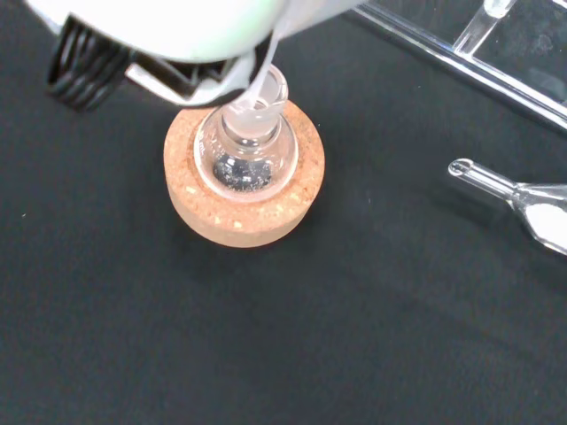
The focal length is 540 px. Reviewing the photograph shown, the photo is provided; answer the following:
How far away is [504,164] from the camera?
321mm

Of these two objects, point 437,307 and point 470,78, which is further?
point 470,78

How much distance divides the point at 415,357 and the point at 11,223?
0.687 feet

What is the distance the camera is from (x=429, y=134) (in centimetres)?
31.9

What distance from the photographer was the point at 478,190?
31.3 cm

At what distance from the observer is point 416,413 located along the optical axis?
267 millimetres

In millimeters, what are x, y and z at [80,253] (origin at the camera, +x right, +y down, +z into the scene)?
(-100, 20, 264)

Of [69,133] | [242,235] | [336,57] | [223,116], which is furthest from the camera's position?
[336,57]

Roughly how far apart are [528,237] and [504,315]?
49 mm

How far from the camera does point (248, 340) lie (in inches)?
10.40

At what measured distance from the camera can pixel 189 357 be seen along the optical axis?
10.12 inches

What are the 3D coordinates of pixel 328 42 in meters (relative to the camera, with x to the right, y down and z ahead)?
(0.025, -0.104, 0.328)

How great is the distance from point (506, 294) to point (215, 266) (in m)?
0.157

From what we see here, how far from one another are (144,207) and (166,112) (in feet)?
0.183

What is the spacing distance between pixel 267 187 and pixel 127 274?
3.16 inches

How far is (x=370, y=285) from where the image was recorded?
28.4 centimetres

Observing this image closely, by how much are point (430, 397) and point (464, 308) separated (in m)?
0.050

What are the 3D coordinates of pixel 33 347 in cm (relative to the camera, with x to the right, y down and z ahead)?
(-11.4, 6.1, 24.7)

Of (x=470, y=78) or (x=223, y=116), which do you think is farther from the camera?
(x=470, y=78)

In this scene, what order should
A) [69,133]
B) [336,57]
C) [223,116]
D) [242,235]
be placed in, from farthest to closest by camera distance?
1. [336,57]
2. [69,133]
3. [242,235]
4. [223,116]

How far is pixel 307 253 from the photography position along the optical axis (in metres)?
0.283

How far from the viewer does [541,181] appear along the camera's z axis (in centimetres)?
32.2

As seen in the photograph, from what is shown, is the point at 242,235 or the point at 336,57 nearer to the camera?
the point at 242,235
